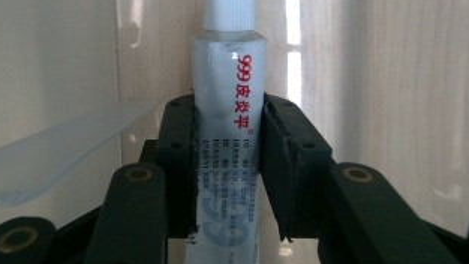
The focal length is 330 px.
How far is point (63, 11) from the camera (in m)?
0.127
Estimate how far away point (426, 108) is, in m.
0.127
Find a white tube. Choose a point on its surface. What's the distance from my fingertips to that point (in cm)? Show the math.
Where the fingertips would meet: pixel (226, 120), depth ≈ 11.2 cm
White tube: pixel (228, 47), depth ≈ 8.3 cm
Ahead = object depth − fingertip depth = 8.3 − 11.2 = -2.9 cm
Right of the fingertips ≈ -0.2 cm
Down from the fingertips ≈ -2.0 cm
Distance = √(ahead² + right² + down²) = √((-2.9)² + (-0.2)² + (-2.0)²) = 3.5 cm
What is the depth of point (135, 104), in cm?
13.1
